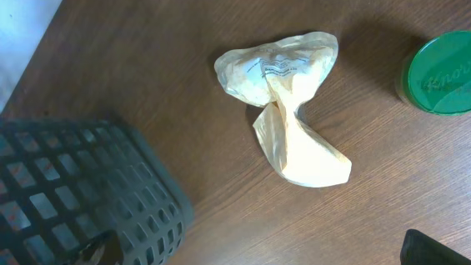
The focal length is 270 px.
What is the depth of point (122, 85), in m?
0.42
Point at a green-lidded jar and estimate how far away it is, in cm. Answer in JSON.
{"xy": [448, 80], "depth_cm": 21.6}
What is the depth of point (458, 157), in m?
0.30
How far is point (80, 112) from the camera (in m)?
0.47
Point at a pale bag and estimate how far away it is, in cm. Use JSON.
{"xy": [271, 74], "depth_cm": 27.0}
